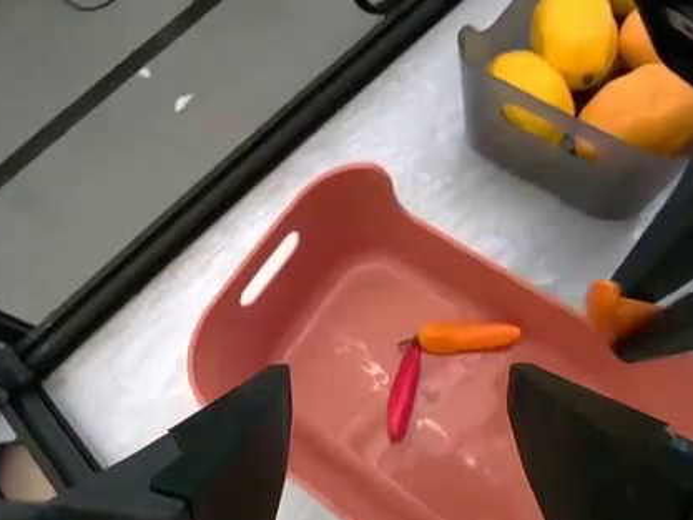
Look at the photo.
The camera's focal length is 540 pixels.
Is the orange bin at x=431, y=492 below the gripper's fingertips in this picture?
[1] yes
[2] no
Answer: 1
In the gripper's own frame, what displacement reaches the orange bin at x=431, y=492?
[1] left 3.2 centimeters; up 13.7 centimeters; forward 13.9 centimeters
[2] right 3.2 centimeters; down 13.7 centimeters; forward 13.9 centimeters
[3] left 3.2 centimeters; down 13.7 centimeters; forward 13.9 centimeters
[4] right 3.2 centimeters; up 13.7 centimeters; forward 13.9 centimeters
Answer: 2
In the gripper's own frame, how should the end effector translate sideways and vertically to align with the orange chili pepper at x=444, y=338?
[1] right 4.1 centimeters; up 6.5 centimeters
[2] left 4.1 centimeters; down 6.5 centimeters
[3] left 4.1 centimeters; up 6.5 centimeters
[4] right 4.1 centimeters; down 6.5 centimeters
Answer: 4
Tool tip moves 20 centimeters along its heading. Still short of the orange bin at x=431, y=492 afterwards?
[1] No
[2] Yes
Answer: 1
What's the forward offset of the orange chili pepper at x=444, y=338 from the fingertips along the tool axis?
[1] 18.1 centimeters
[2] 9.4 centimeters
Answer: 1
